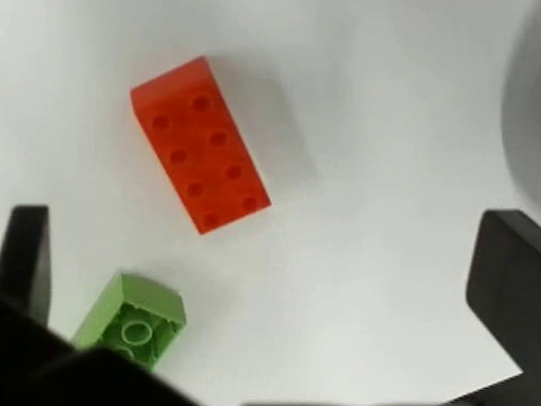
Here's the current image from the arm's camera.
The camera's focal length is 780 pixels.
Query: From the camera, how far is the point at (17, 201) in inches?
Result: Approximately 12.2 inches
Query: What distance is the point at (483, 357) from the camera at in inches?
Result: Approximately 15.8 inches
Query: How far off is the point at (156, 282) from whoever took this picture in inches?
Result: Approximately 13.5 inches
Query: distance camera the point at (5, 128)
Answer in inches.
Result: Approximately 11.5 inches
Query: How far is the point at (67, 156) away from the point at (5, 128) in inches?
Result: Approximately 1.1 inches
Query: I'd like the distance from the camera to the point at (219, 35). Answer in inches.
Result: Approximately 11.6 inches
Query: What's the distance from my viewpoint to the point at (104, 29) in inches?
Result: Approximately 11.2 inches
